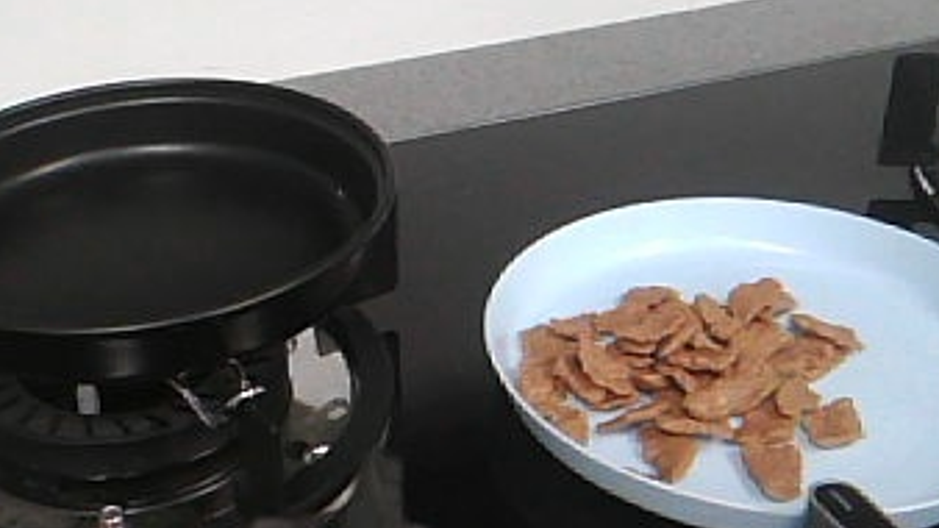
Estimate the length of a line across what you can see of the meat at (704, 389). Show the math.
Actual size ≈ 9.9 cm
Edges: (518, 389), (818, 389)
Apparent size = 818 - 518 = 300 px
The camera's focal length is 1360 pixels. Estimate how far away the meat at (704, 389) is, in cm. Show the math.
Depth = focal length · actual size / apparent size = 1360 · 9.9 / 300 = 44.9 cm
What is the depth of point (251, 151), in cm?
48.4
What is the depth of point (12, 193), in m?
0.472
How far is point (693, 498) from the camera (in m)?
0.391
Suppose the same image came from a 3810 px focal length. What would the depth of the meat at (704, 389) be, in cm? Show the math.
Depth = focal length · actual size / apparent size = 3810 · 9.9 / 300 = 125.7 cm
